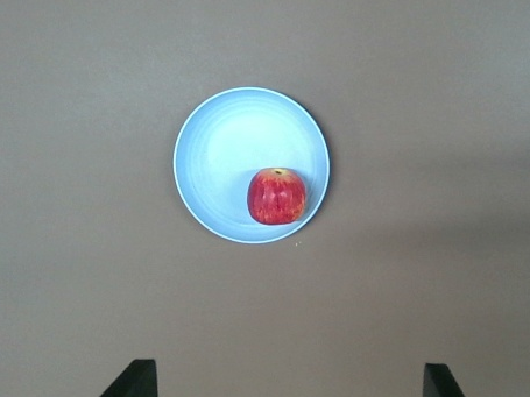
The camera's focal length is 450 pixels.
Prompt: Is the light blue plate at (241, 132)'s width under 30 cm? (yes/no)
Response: yes

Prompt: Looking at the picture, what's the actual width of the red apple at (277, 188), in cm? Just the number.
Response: 6.9

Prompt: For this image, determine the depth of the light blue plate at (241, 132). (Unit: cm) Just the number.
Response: 58.2

